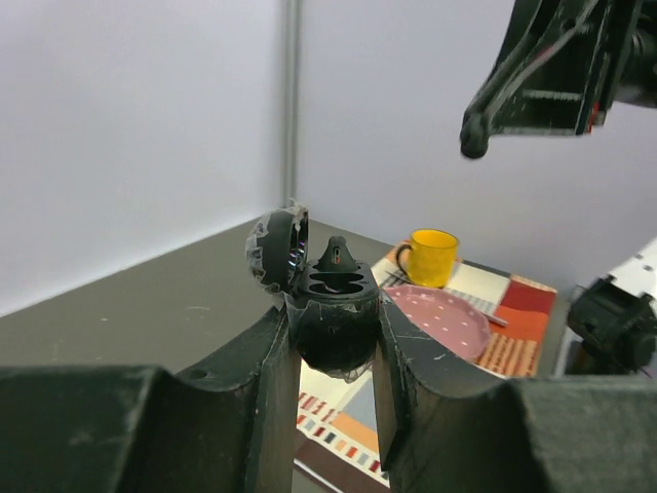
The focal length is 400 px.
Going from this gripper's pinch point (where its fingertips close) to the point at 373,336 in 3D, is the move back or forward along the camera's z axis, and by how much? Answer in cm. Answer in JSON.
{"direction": "back", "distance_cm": 3.4}

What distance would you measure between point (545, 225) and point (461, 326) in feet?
1.007

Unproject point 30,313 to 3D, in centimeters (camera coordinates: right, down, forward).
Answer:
(-46.5, 10.2, 60.7)

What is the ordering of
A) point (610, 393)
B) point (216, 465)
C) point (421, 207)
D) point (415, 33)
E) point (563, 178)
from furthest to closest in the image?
point (421, 207), point (415, 33), point (563, 178), point (216, 465), point (610, 393)

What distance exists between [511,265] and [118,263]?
0.783 metres

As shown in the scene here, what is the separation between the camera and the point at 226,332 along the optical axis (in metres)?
0.598

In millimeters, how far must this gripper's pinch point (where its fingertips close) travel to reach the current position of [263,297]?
558

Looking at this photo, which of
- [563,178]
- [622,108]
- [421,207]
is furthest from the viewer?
[421,207]

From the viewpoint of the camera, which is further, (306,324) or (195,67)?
(195,67)

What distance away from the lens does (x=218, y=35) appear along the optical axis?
80.3 centimetres

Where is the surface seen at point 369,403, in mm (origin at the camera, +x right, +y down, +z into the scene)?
(43, 191, 490)

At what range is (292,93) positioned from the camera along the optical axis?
100.0 centimetres

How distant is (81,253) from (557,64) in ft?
2.445

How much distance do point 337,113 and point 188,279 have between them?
1.722 ft

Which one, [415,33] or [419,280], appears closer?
[419,280]

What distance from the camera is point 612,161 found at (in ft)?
2.263

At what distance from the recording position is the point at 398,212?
943mm

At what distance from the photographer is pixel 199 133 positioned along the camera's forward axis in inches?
32.77

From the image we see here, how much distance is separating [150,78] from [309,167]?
44.8 centimetres

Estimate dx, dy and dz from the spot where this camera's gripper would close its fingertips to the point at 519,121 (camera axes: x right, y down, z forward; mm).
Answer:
(113, -96, 95)

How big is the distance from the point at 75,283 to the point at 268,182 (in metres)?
0.512

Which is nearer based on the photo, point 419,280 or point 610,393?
point 610,393

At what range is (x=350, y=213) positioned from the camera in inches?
40.37

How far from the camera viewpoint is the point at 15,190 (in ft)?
1.936

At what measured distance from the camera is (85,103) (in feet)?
2.087

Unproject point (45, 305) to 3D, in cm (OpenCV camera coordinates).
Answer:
(-45.5, 9.2, 62.6)

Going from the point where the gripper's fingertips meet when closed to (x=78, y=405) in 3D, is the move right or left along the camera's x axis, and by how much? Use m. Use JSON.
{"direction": "left", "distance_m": 0.022}
